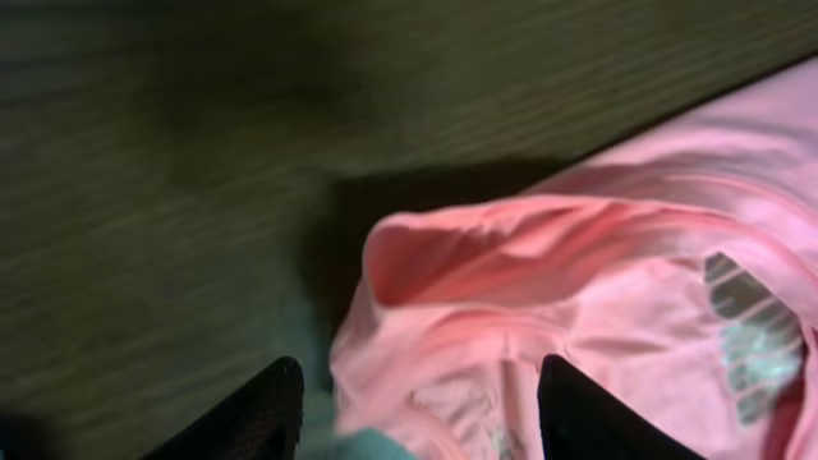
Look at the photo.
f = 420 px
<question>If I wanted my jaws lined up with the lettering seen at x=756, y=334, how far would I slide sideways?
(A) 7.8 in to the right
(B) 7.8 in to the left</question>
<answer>A</answer>
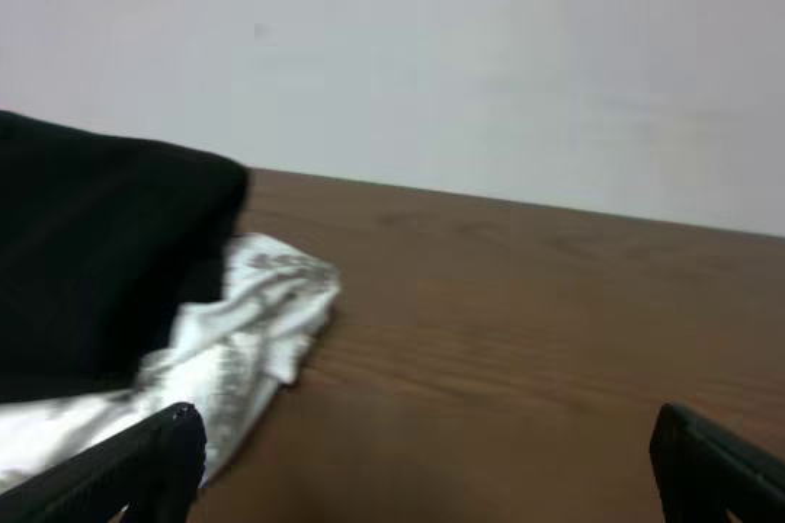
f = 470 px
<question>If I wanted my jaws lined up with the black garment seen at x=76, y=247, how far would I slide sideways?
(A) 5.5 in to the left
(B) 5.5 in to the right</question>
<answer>A</answer>
